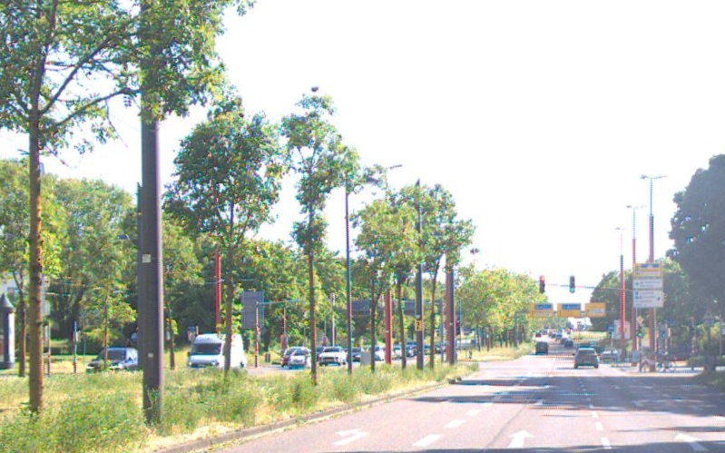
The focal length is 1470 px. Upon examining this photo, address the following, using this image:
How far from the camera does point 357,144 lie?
37088mm

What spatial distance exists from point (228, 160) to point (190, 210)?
3.99ft

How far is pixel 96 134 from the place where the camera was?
1968 centimetres

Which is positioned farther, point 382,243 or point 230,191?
point 382,243

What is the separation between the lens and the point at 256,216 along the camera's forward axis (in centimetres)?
2843

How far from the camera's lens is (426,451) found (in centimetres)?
2122

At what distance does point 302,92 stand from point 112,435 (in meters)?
21.5

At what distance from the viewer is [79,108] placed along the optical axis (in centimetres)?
1848

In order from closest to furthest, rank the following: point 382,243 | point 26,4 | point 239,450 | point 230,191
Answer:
1. point 26,4
2. point 239,450
3. point 230,191
4. point 382,243

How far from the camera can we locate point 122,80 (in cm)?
1913

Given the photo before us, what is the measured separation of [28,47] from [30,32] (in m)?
0.31

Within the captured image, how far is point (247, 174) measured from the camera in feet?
94.1

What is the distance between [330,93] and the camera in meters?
38.4

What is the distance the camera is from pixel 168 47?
18929 millimetres

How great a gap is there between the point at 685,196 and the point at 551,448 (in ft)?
193

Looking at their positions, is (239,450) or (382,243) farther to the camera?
(382,243)

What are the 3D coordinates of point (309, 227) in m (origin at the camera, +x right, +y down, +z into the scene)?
(-1.33, 0.04, 38.16)

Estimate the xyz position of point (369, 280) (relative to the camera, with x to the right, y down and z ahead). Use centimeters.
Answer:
(25, 172, 4885)

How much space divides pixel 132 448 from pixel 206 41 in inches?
196

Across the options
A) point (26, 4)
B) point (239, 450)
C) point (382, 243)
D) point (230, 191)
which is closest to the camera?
point (26, 4)

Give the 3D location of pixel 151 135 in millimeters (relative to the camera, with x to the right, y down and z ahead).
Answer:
(-3225, -1315, 23035)

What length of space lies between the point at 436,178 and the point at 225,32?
163 ft

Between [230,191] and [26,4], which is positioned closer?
[26,4]
